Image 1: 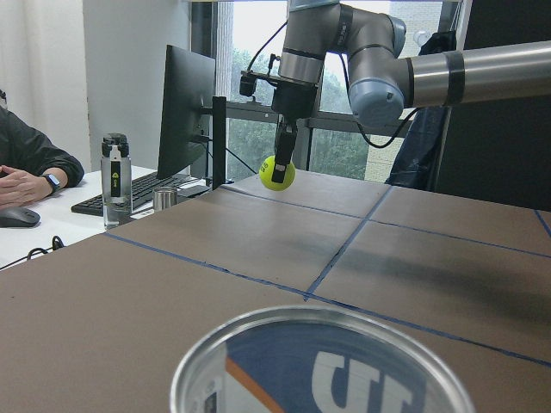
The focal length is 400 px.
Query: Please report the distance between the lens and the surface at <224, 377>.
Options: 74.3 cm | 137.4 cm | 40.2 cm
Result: 40.2 cm
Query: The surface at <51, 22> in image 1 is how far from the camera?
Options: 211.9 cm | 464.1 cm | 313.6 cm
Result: 211.9 cm
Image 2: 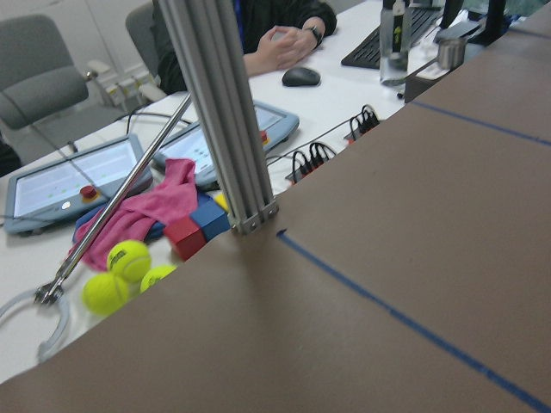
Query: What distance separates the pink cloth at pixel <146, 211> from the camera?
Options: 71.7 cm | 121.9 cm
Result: 71.7 cm
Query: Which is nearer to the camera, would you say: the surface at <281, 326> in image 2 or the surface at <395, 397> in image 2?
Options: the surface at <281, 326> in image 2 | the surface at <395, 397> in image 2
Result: the surface at <395, 397> in image 2
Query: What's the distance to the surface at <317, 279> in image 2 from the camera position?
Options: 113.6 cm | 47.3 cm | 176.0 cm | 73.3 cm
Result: 47.3 cm
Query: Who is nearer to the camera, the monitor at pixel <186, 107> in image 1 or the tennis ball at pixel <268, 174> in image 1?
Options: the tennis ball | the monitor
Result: the tennis ball
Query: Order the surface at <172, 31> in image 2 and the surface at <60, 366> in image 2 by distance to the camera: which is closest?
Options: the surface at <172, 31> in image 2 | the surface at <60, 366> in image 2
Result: the surface at <172, 31> in image 2
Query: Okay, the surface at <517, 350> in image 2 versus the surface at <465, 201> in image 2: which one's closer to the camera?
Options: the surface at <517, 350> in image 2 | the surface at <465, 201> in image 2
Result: the surface at <517, 350> in image 2
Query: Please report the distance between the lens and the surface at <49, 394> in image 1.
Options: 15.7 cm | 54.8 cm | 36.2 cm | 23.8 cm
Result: 36.2 cm
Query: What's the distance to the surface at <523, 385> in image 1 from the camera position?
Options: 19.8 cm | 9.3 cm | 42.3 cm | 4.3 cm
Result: 42.3 cm
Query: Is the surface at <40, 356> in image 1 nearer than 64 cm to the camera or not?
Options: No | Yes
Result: Yes
